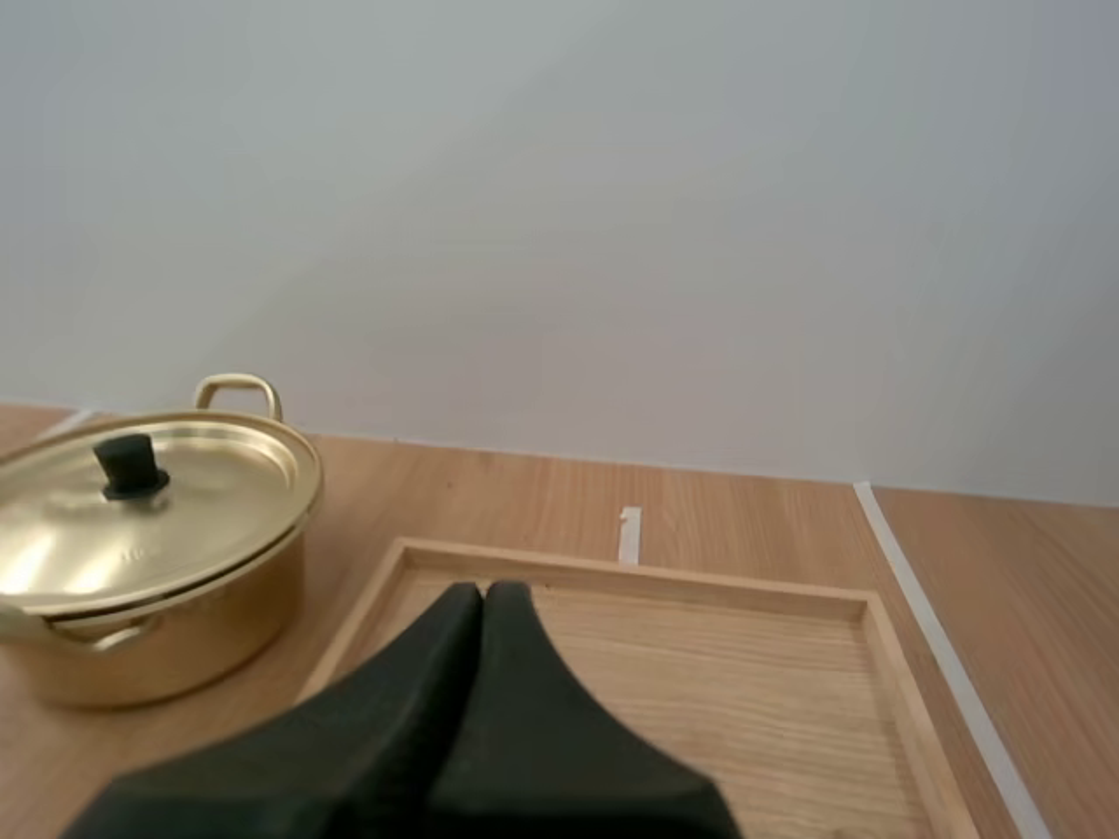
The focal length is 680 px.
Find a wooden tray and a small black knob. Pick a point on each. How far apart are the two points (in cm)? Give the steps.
Wooden tray: pixel (775, 686), depth ≈ 31.5 cm
Small black knob: pixel (126, 455), depth ≈ 30.6 cm
Gap in the image plane ≈ 31.7 cm
Depth gap = 31.5 - 30.6 = 0.9 cm
Total distance = sqrt(gap in the image plane^2 + depth gap^2) = sqrt(31.7^2 + 0.9^2) = 31.7 cm
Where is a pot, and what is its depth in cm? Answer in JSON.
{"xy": [152, 528], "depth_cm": 30.0}
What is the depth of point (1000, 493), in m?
0.48
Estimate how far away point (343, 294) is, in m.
0.48
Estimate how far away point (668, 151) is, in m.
0.41
